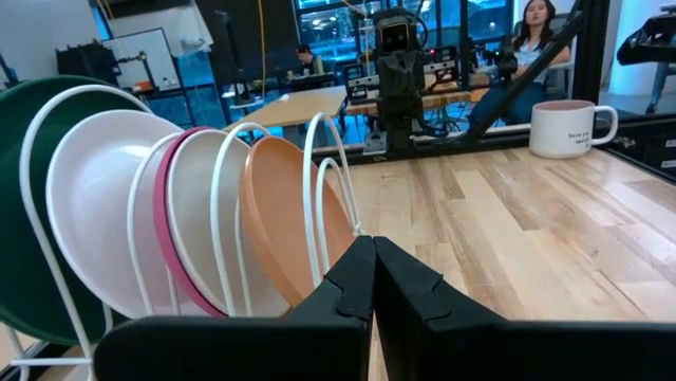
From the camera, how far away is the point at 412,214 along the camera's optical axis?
1.910 ft

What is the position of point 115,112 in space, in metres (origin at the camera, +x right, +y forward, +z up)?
(-0.216, 0.324, 0.078)

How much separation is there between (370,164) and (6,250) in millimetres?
685

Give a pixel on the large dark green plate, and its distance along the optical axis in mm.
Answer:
[21, 266], 262 mm

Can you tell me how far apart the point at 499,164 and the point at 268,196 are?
578 millimetres

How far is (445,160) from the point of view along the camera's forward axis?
0.80 metres

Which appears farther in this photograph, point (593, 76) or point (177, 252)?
point (593, 76)

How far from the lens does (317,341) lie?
0.04 meters

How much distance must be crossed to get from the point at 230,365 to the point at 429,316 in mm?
36

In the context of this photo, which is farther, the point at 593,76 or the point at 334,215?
the point at 593,76

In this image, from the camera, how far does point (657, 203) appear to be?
49.7 cm

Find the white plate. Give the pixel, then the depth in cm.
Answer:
(100, 201), 28.3 cm

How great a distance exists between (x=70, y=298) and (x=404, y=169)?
640 mm

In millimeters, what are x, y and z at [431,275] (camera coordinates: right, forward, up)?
(20, 76, -18)

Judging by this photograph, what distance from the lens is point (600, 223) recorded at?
0.47m

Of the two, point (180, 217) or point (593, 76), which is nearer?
point (180, 217)

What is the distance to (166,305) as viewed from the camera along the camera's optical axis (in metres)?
0.31

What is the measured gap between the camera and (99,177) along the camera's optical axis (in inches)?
11.35

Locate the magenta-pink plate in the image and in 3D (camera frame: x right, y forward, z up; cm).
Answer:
(162, 227), at (-14.5, 27.4, -2.7)

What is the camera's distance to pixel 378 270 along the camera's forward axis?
8.7 centimetres

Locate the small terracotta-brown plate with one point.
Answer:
(280,227)
